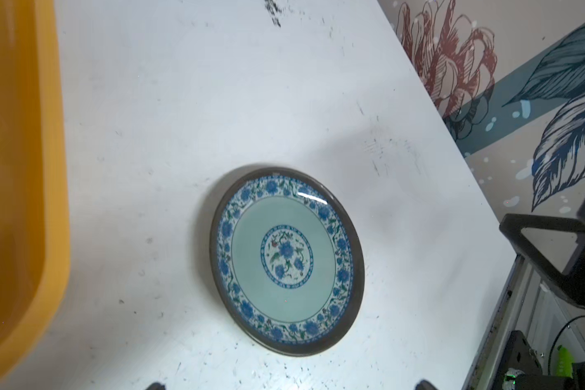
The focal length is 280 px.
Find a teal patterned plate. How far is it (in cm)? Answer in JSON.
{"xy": [286, 250], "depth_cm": 25.0}
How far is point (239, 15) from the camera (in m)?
0.307
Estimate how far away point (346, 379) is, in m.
0.246
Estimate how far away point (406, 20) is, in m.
0.546
